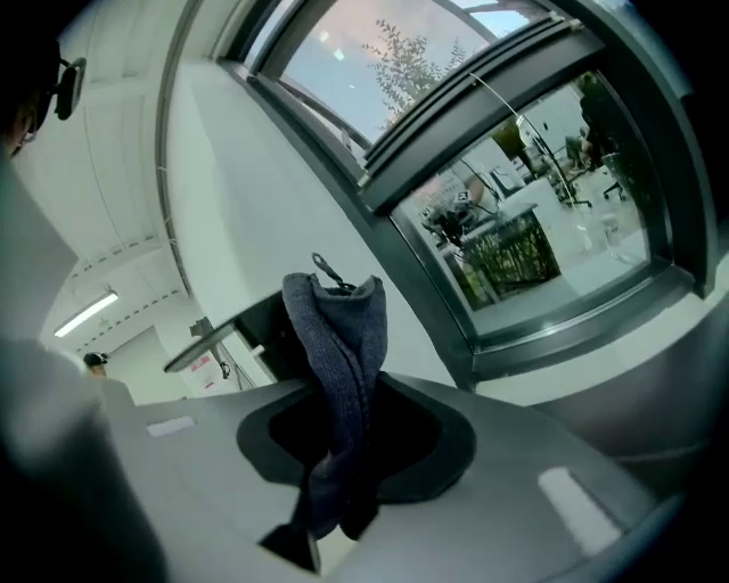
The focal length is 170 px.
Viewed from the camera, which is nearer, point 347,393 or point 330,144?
point 347,393

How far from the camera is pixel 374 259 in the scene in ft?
1.26

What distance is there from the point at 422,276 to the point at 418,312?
117 millimetres

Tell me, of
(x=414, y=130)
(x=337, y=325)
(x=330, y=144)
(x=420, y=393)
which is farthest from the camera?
(x=330, y=144)

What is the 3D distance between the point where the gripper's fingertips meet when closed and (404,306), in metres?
0.29

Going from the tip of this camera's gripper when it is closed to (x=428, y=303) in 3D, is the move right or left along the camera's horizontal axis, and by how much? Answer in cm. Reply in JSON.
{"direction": "right", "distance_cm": 17.9}

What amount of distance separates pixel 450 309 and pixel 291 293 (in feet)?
1.72

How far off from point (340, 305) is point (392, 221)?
43.1cm

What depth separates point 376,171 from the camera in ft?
1.17

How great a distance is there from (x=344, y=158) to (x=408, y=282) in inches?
13.89

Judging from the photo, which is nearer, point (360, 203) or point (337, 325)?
point (337, 325)

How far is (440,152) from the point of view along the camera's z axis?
27.3 cm

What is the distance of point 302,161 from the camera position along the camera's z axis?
0.38 metres

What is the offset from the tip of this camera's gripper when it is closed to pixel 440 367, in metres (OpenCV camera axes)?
(0.207, 0.148, 0.277)

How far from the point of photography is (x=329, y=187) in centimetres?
38.1

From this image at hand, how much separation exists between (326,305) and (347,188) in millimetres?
390

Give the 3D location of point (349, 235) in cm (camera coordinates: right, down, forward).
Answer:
(-2.4, -11.4, 37.3)

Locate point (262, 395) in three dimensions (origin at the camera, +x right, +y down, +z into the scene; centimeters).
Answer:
(-4.5, 5.0, 6.5)

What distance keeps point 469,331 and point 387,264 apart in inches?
15.61

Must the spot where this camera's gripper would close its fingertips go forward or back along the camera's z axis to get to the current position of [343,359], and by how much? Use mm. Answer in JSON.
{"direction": "back", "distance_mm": 22}

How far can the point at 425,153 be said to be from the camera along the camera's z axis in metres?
0.29

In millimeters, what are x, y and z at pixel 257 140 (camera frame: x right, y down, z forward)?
(-254, -364, 313)

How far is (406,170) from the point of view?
0.33 meters

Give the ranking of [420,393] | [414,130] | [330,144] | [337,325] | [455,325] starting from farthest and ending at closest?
[455,325], [330,144], [414,130], [337,325], [420,393]

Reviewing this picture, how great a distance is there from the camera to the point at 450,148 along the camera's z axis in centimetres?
26.5

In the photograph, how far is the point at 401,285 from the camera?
381mm

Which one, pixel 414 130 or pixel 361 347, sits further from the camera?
pixel 414 130
